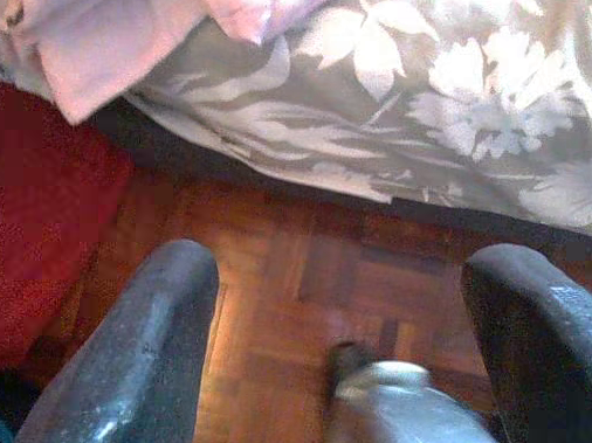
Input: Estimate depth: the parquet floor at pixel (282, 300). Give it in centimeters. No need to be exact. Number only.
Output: 67
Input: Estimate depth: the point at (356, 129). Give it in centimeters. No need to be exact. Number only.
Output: 37
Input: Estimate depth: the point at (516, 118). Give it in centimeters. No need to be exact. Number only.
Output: 32
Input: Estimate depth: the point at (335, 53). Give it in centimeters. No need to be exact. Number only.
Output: 30
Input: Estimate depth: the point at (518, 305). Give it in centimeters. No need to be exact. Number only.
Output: 8
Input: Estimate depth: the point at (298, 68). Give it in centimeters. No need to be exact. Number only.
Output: 32
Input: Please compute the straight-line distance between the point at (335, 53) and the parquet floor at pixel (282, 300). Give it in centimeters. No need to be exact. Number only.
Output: 43
